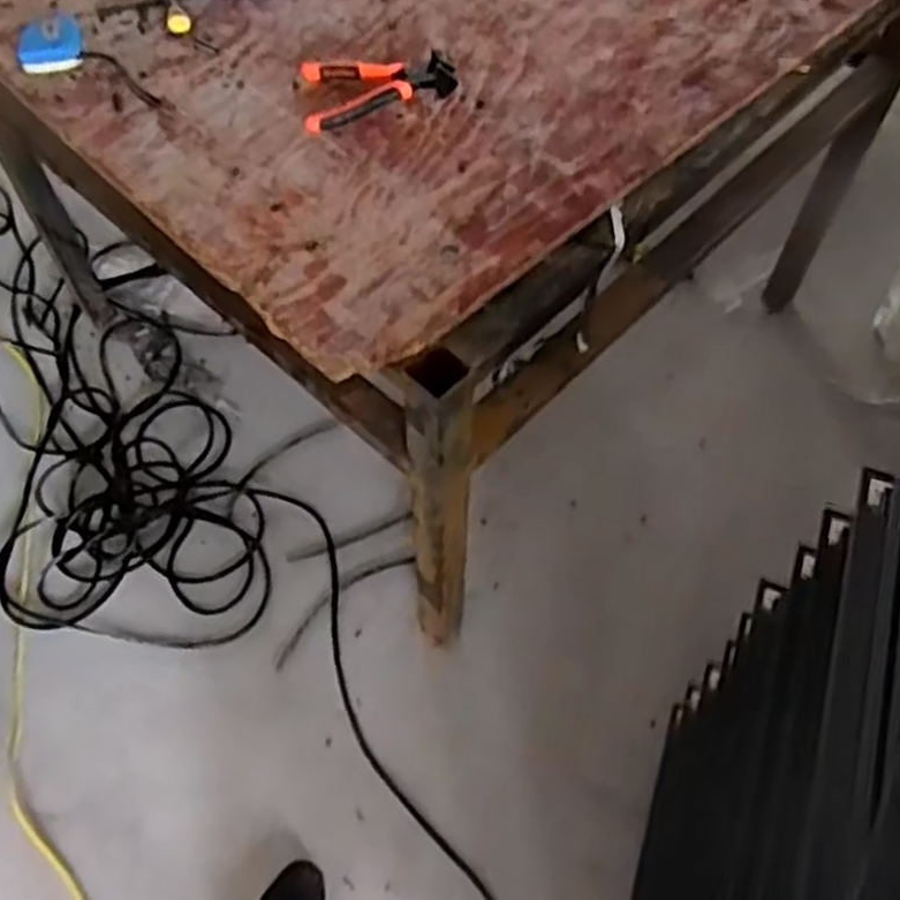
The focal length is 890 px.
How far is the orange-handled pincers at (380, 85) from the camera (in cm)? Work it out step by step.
Edges: (303, 83), (456, 69)
Actual size ≈ 16.5 cm
Size in the image = √((456 − 303)² + (83 − 69)²) = 154 px
Distance from the camera = focal length × actual size / size in the image = 890 × 16.5 / 154 = 95.4 cm
